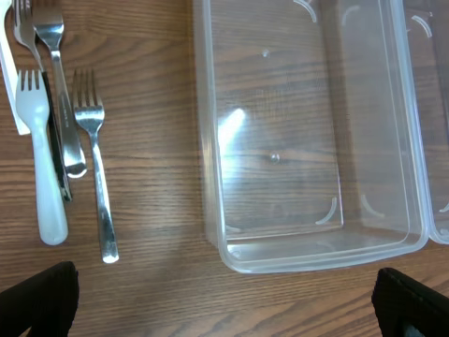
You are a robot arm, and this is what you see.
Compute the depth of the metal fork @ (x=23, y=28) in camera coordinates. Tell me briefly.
About 0.275 m.
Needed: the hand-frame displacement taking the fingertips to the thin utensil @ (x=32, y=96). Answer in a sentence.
Travel 0.171 m to the left, 0.013 m up and 0.195 m forward.
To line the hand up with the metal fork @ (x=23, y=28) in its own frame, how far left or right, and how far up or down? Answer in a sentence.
It's 0.185 m to the left and 0.067 m up in the gripper's frame.
